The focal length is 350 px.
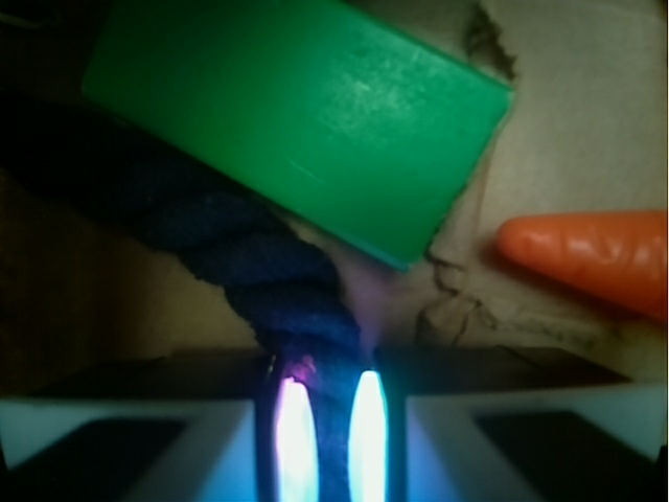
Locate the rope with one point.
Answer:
(240, 251)

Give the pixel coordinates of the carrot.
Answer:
(597, 257)

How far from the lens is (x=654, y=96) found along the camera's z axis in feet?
0.201

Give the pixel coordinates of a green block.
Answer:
[303,116]

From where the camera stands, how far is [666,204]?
63mm
